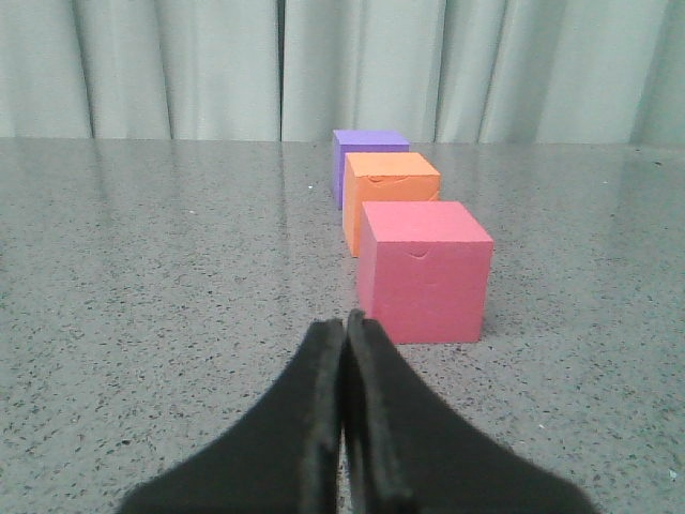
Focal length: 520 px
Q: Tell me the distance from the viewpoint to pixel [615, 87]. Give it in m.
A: 0.739 m, roughly.
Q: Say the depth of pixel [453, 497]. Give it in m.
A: It's about 0.058 m away.
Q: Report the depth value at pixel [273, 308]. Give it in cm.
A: Approximately 30.7 cm.
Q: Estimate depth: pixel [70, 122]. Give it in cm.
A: 66.2 cm from the camera.
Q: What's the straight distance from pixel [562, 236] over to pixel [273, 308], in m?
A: Roughly 0.251 m in a straight line.
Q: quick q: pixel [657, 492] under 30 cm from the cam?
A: yes
